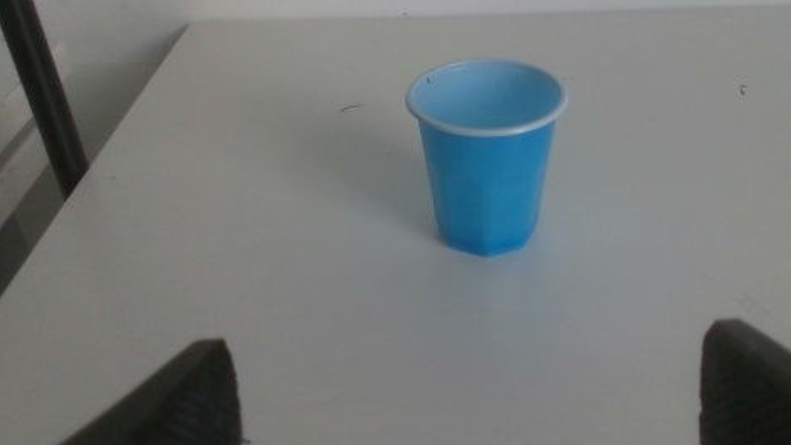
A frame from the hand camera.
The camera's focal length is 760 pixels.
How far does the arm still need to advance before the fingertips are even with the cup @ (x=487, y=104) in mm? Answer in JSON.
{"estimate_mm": 280}
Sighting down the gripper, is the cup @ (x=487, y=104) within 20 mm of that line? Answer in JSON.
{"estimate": false}
